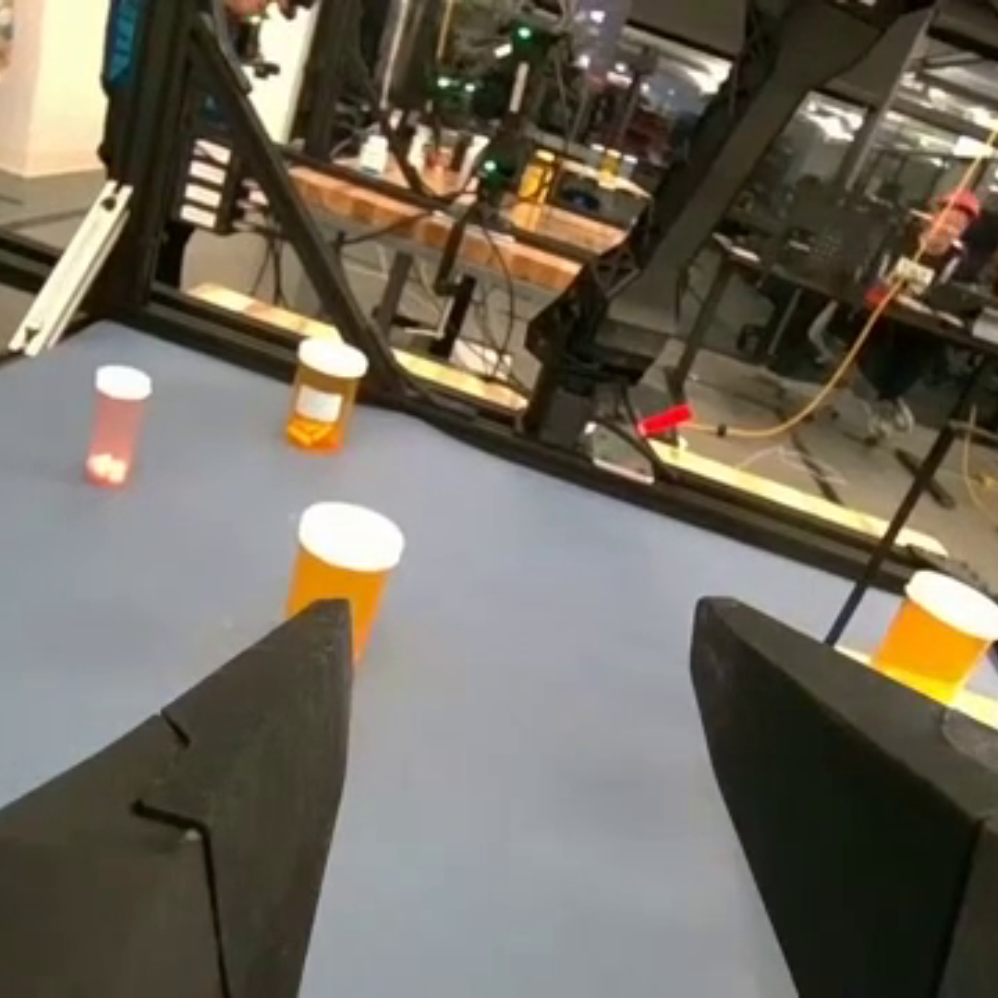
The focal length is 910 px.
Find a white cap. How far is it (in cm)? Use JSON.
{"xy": [350, 539], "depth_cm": 39.1}
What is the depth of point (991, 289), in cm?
352.9
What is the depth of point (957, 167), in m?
3.486
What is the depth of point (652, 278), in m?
0.628
